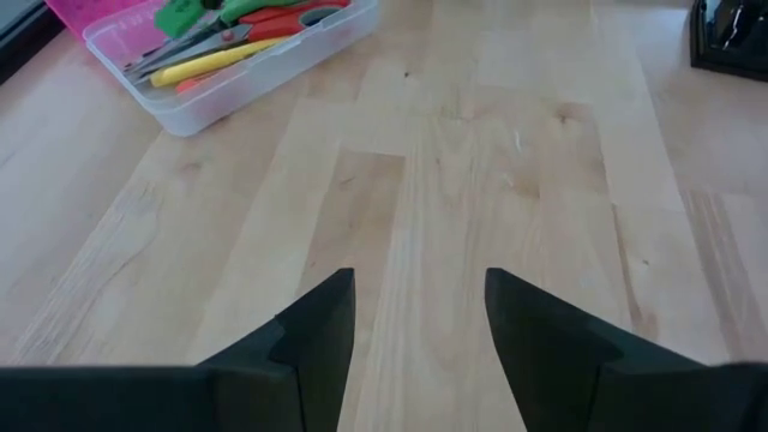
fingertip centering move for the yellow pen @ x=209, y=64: Left by 0.16 m, up by 0.07 m
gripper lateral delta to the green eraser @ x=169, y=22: Left by 0.19 m
